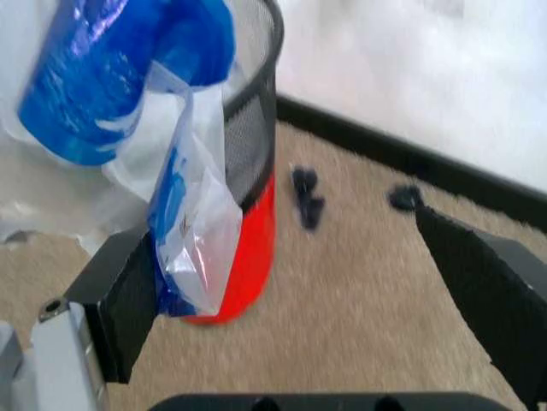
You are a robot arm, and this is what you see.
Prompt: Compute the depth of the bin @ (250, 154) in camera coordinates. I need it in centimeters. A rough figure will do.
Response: It's roughly 23 cm from the lens.

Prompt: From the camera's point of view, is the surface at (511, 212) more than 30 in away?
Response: No.

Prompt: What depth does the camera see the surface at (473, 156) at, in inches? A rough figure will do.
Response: I'd estimate 16 in.

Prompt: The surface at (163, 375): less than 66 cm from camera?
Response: Yes.

